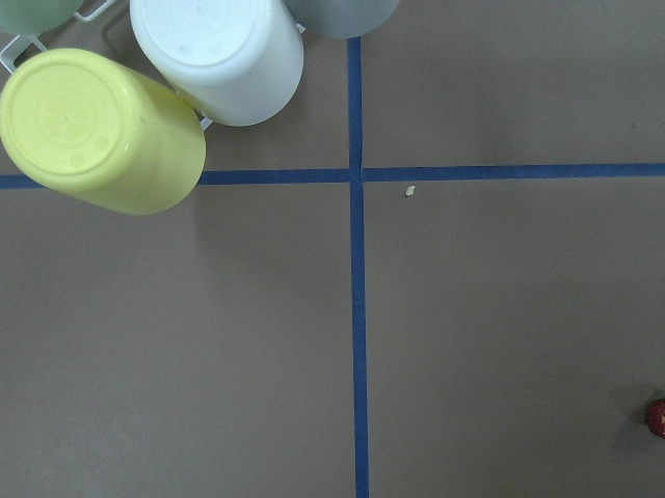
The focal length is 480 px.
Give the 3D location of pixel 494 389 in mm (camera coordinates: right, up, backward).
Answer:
(120, -103, -360)

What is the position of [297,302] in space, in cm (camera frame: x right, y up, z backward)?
(-2.6, -3.7, -35.4)

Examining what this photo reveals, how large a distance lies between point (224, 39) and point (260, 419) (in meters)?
0.267

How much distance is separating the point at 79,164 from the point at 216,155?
15.9cm

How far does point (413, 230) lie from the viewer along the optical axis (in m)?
0.352

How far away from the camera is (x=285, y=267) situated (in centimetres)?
35.2

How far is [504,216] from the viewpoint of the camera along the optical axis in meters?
0.353

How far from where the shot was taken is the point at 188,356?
1.161ft

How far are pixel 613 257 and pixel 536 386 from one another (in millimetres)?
111

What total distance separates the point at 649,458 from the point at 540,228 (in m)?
0.196

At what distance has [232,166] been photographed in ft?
1.140

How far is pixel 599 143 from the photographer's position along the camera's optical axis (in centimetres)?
35.2

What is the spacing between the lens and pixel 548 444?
363mm

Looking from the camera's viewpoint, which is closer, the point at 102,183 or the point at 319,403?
the point at 102,183

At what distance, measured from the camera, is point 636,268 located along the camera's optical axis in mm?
358

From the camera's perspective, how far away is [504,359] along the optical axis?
359 mm

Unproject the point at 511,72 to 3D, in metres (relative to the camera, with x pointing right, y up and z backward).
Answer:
(0.129, 0.130, -0.348)

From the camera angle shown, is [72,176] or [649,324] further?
[649,324]

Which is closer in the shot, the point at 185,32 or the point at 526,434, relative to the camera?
the point at 185,32

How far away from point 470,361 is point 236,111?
0.243 metres

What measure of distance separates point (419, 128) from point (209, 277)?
0.186 metres
